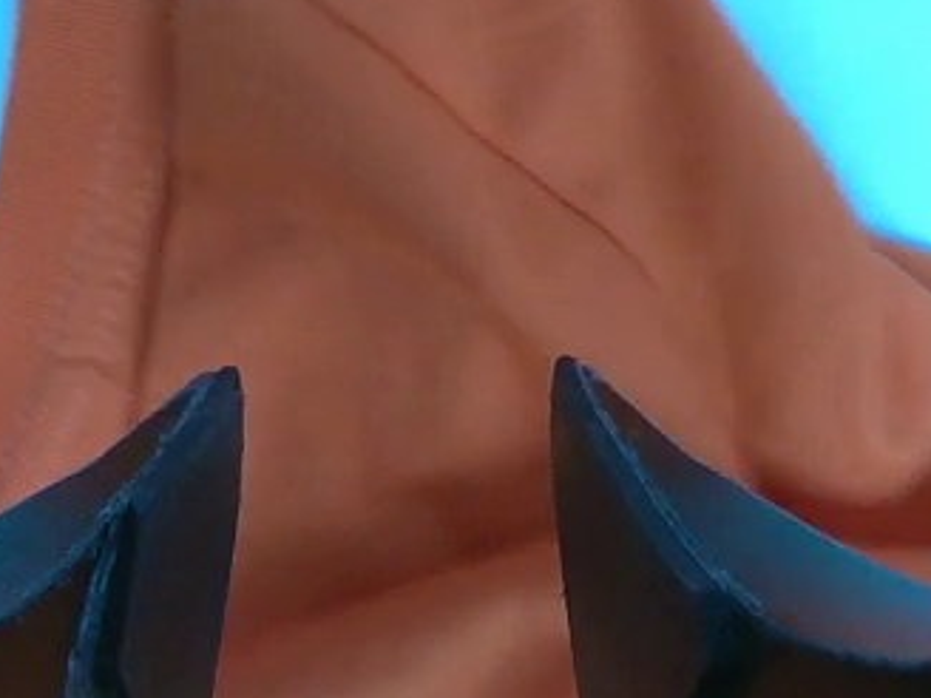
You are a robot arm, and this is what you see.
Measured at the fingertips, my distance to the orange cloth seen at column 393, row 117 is 0.053 metres.
